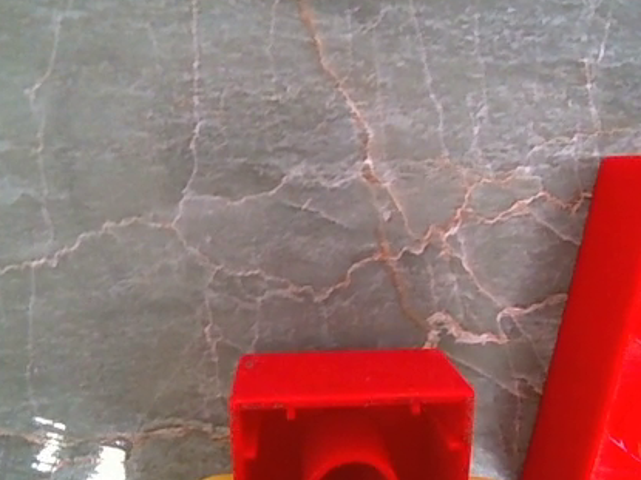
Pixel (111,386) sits 9.7 centimetres from the camera.
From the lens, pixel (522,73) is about 9.8 centimetres away.
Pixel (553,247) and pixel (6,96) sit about 8.8 centimetres from each other.
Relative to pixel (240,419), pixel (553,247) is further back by 2.8 centimetres.
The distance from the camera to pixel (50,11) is 9.0 centimetres.
